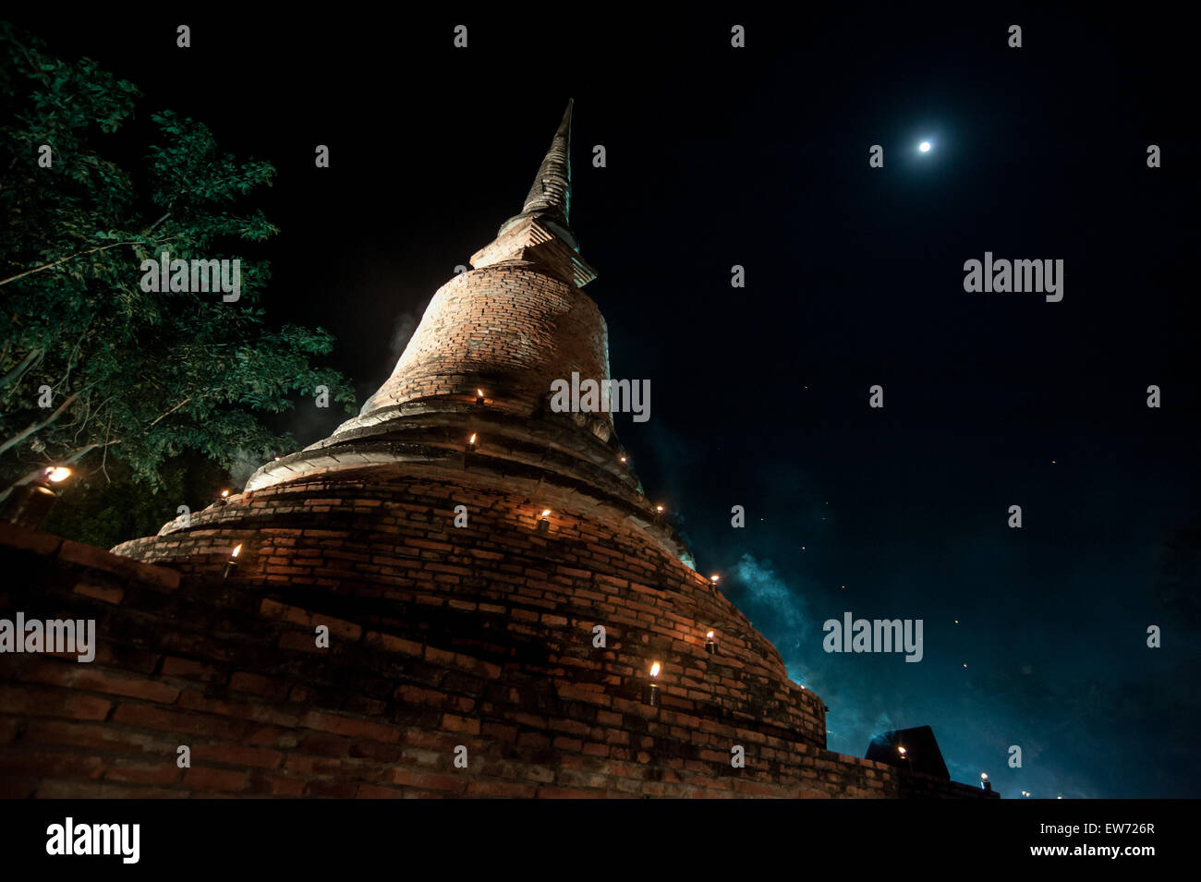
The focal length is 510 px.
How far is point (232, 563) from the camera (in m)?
3.702
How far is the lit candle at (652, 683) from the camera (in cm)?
342.0
